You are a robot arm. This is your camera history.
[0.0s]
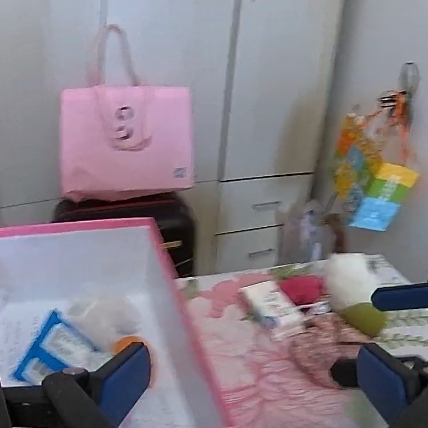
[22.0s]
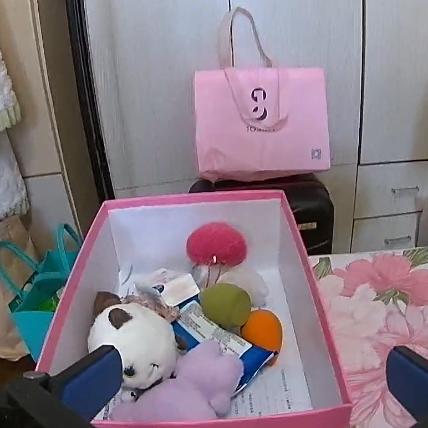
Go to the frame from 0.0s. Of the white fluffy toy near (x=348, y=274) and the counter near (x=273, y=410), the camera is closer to the counter.
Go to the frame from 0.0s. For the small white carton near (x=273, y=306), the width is fifty millimetres.
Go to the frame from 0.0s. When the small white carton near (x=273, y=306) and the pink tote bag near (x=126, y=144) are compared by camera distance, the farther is the pink tote bag.
